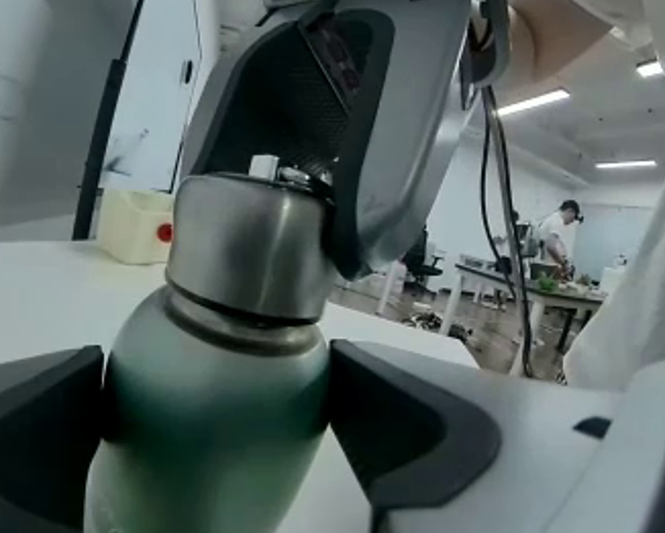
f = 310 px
| the surface at (133, 415) z distance from camera | 8 centimeters |
| distance from camera to the surface at (233, 23) | 320 centimeters |
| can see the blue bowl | false |
| depth reading for the green metal bottle located at (209, 370) | 8 centimeters |
